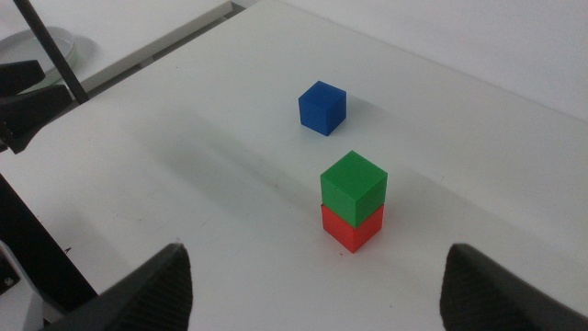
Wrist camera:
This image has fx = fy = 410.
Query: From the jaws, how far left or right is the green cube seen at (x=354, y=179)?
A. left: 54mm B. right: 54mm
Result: B
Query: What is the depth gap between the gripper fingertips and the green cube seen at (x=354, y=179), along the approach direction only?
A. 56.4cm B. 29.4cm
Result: B
